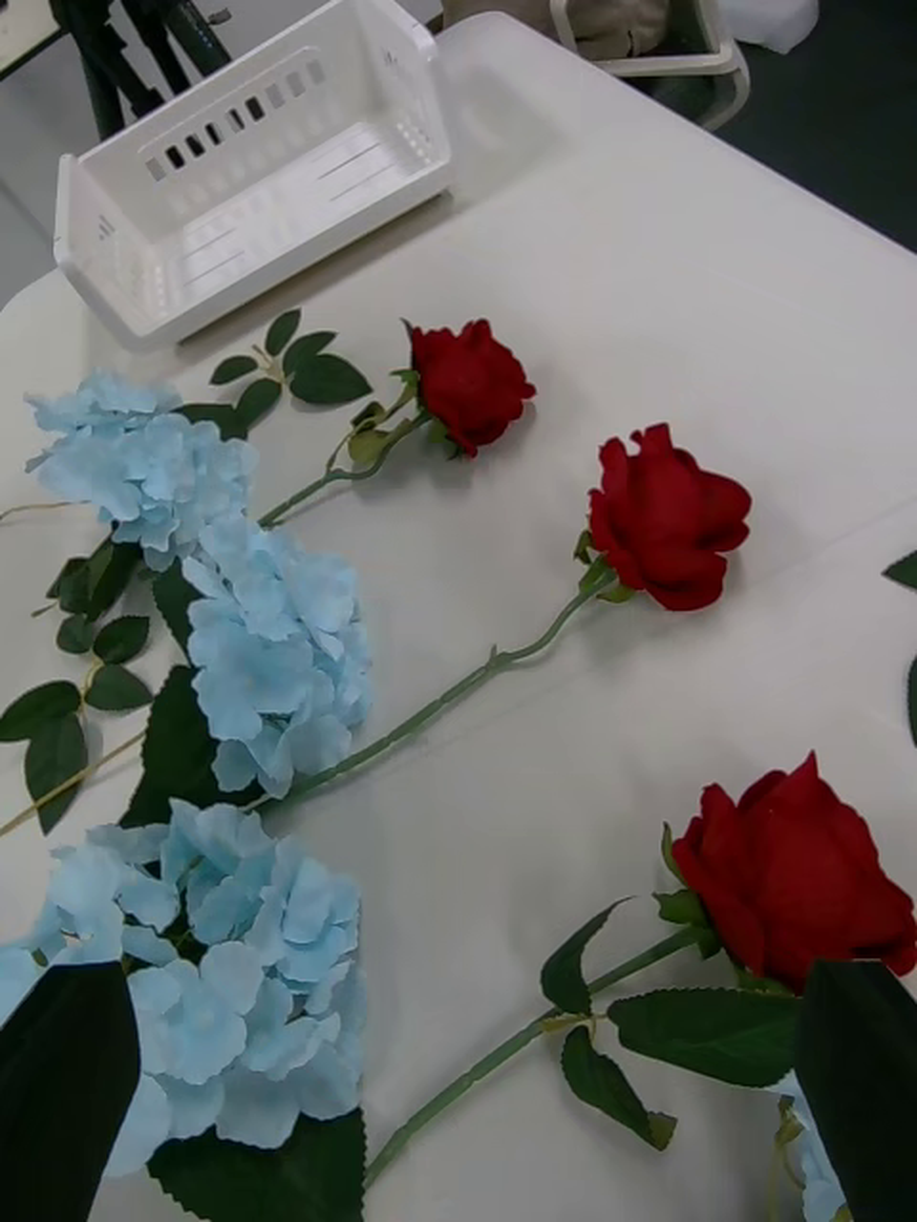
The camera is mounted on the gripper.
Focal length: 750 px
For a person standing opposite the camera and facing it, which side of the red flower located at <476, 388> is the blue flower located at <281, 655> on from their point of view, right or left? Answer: right
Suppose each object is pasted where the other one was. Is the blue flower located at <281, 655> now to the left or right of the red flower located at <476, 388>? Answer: right
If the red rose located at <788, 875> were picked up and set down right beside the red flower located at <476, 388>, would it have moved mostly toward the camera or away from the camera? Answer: away from the camera
